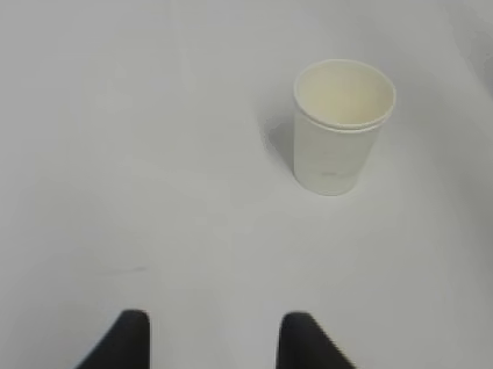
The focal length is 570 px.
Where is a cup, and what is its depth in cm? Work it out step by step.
Position in the image: (344, 98)
Edges: (343, 193), (345, 60)
Span in the image = √((345 - 343)² + (193 - 60)²) = 133 px
Physical span ≈ 10.2 cm
Depth = focal length · physical span / span in the image = 570 · 10.2 / 133 = 43.7 cm
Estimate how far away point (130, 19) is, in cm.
61.2
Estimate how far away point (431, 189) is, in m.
0.453
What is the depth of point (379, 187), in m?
0.456
